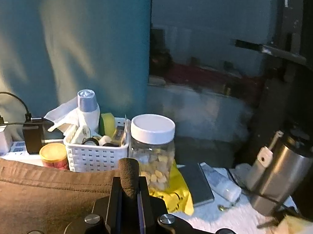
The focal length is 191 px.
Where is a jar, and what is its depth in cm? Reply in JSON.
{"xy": [155, 152], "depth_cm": 26.7}
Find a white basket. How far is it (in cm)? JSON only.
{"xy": [99, 152], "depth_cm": 27.1}
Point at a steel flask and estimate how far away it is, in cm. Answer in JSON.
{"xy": [281, 167], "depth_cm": 22.9}
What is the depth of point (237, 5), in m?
0.28
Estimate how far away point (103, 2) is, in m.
0.22
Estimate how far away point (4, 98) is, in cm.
33.9
